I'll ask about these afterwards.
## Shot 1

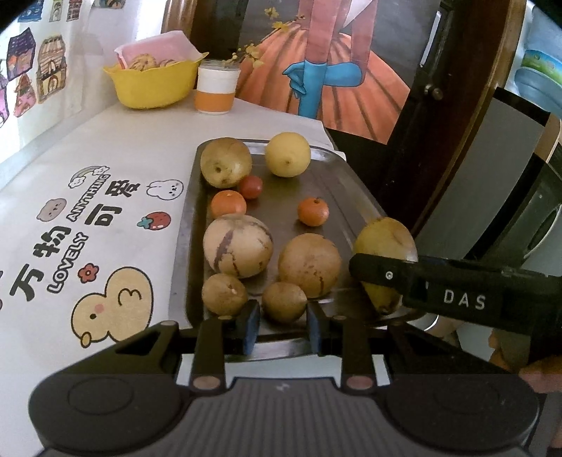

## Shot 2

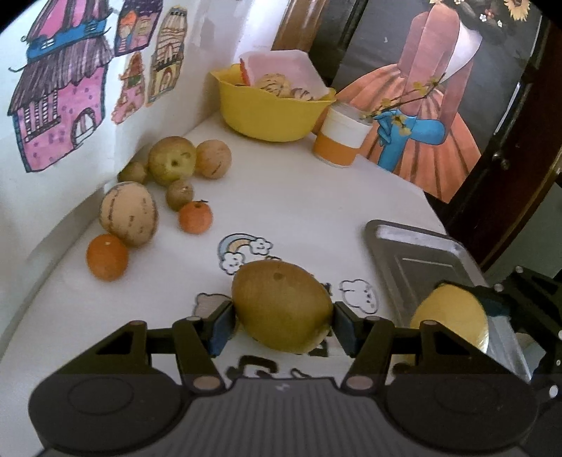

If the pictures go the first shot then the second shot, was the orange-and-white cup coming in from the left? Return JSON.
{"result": "yes"}
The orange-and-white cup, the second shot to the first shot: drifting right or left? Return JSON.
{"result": "left"}
